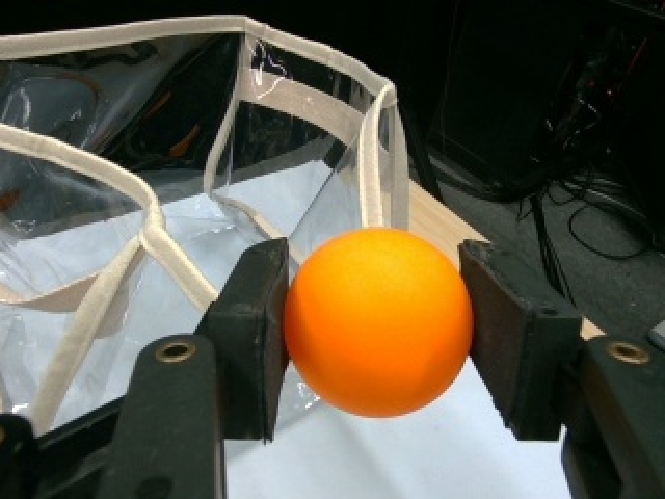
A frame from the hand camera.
I'd like the distance from the camera to the point at 578,186. (in cm)
Approx. 171 cm.
Checking: how far is the point at 578,186 from the orange ball near 377,321, in cm?
Approx. 189 cm.
Estimate the depth separation of the point at 416,50 relative to the orange ball near 377,321. (in cm)
Approx. 124 cm.
Tell me how far into the scene the point at 657,132 sits, measured from the camera. (in cm)
Approx. 145 cm.
Camera-to-point at 639,250 range, in cm?
Approx. 147 cm.
What is the depth value of the point at 167,32, in cm?
Approx. 30 cm.
Range to the point at 599,57, in cm?
Approx. 152 cm.
